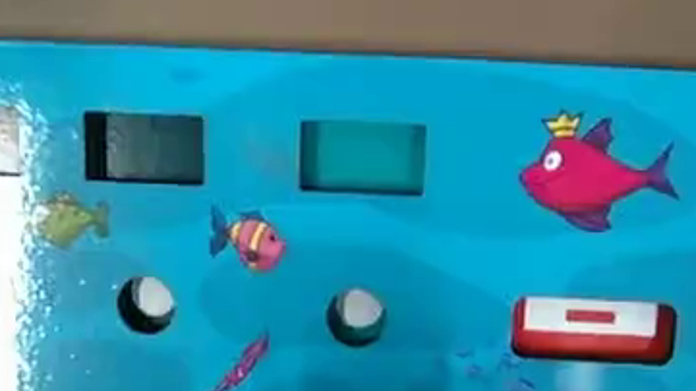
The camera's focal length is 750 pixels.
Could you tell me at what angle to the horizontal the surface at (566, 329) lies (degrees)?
1
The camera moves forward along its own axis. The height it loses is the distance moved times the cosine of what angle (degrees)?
8
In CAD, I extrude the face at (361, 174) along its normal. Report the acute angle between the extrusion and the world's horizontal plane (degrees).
89
